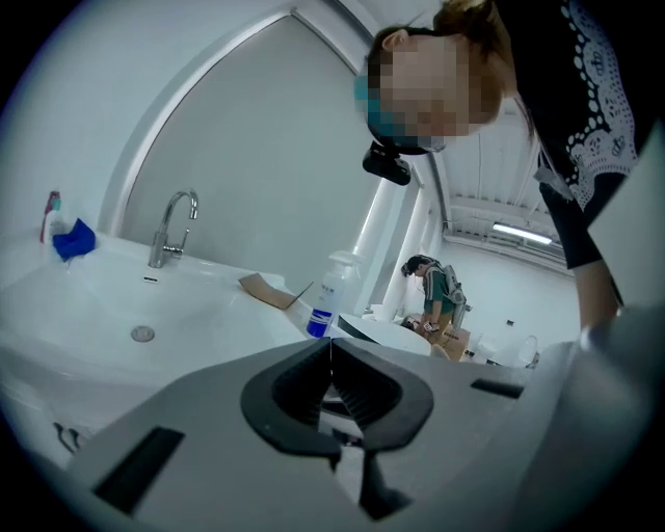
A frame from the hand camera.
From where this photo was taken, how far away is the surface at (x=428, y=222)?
Measured from the camera, the surface at (x=428, y=222) is 2.847m away.
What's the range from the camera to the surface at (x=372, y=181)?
The picture puts the surface at (x=372, y=181) at a depth of 1.360m.
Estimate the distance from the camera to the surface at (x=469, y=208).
In this image, the depth of the surface at (x=469, y=208) is roughly 2.356m.
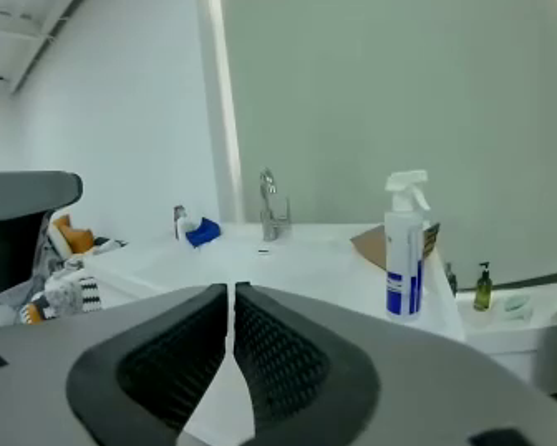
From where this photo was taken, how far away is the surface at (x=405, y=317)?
Measured from the camera, the surface at (x=405, y=317) is 0.418m away.
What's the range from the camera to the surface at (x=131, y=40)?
The picture puts the surface at (x=131, y=40) at a depth of 1.048m.
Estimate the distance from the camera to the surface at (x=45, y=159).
In this image, the depth of the surface at (x=45, y=159) is roughly 1.946m.
